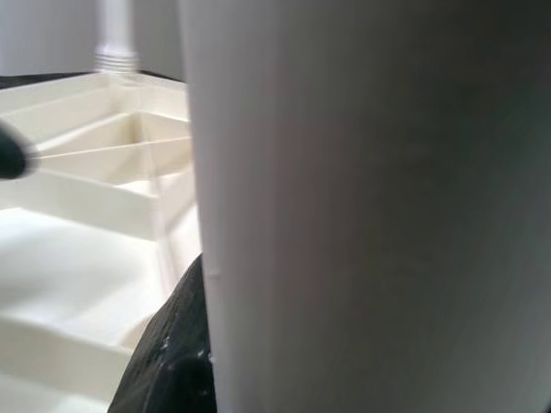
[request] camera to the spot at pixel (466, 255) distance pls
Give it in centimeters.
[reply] around 5.6 centimeters
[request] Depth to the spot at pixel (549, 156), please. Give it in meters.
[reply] around 0.051 meters
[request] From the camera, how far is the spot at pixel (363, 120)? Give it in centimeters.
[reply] around 5.1 centimeters
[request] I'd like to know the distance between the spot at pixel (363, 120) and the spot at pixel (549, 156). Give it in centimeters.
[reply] around 2.5 centimeters
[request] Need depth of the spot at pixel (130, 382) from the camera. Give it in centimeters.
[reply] around 6.4 centimeters
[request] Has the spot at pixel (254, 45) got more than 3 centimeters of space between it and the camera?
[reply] yes
